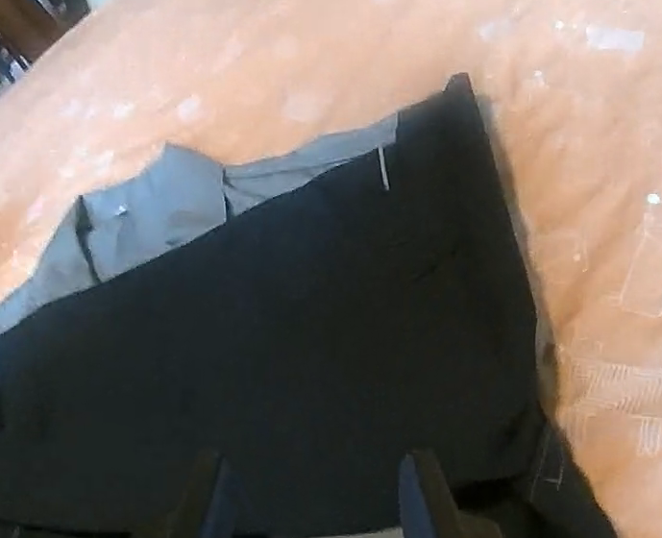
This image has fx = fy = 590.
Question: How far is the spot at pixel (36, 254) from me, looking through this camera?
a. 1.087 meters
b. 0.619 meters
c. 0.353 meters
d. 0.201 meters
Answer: b

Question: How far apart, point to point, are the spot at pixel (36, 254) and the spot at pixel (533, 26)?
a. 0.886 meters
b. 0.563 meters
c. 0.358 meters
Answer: b

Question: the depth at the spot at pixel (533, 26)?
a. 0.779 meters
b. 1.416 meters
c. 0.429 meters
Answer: c

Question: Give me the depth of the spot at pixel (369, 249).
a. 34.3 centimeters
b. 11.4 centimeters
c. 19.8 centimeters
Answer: a

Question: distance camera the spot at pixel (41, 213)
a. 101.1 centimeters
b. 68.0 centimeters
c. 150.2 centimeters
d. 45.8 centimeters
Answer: b

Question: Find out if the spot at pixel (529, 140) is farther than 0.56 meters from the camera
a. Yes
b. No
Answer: b

